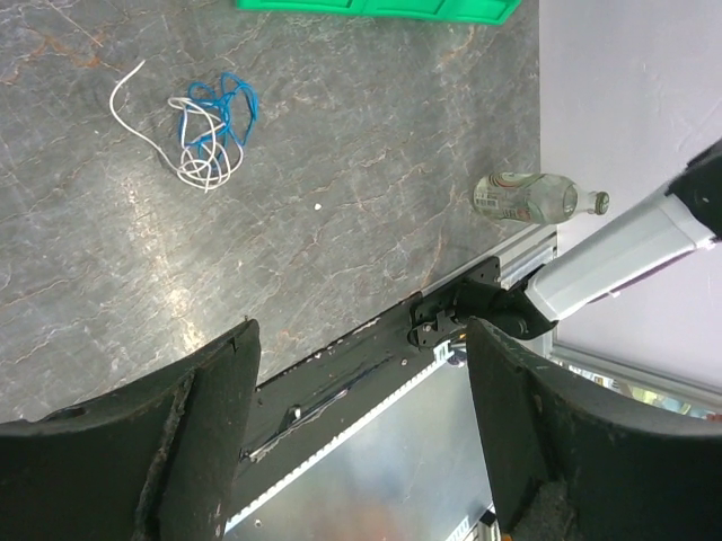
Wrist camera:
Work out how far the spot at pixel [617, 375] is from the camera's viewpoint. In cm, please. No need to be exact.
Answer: Roughly 82 centimetres
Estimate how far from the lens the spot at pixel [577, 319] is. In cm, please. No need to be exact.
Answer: Roughly 85 centimetres
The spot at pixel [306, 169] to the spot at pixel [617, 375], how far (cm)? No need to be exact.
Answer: Roughly 72 centimetres
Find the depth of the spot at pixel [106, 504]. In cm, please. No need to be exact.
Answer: Roughly 6 centimetres
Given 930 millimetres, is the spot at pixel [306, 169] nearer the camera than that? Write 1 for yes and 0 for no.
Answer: 1
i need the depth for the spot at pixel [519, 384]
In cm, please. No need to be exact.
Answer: Roughly 10 centimetres
